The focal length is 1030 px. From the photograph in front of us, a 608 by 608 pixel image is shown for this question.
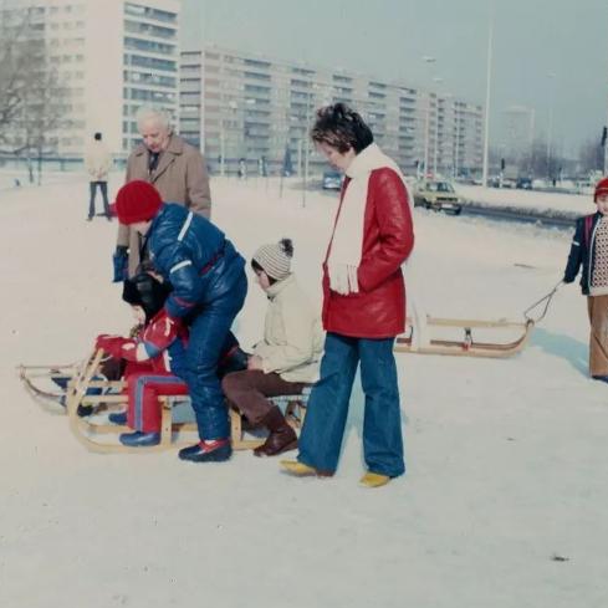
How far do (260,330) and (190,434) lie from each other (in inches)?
158

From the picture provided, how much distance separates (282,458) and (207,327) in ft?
2.77

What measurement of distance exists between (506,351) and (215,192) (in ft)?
93.6

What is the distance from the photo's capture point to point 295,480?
17.2 ft

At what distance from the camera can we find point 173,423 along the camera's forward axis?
5965 millimetres

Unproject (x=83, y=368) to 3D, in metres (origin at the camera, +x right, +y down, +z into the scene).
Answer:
(-1.29, 0.38, 6.02)

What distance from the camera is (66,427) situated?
20.4 feet

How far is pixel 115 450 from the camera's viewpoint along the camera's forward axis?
5.60 meters

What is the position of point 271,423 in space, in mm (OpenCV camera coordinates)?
(-177, 651, 5634)

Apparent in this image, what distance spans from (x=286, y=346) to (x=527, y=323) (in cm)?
374

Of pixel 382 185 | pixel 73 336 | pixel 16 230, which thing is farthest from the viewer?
pixel 16 230

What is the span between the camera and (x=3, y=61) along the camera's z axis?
118 feet

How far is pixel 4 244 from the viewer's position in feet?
54.8

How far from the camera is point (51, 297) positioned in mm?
11605

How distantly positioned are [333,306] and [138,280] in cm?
126

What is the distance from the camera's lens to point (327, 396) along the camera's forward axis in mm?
5208

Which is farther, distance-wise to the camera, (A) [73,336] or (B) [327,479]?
(A) [73,336]

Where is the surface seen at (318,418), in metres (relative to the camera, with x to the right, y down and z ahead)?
(0.07, 0.58, 5.21)

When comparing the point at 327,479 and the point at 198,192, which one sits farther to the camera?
the point at 198,192

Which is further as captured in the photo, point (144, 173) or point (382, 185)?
point (144, 173)

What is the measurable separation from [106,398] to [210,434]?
69 cm

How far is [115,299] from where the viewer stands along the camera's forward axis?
38.0 feet

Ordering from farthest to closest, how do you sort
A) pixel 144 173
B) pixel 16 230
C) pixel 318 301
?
1. pixel 16 230
2. pixel 318 301
3. pixel 144 173
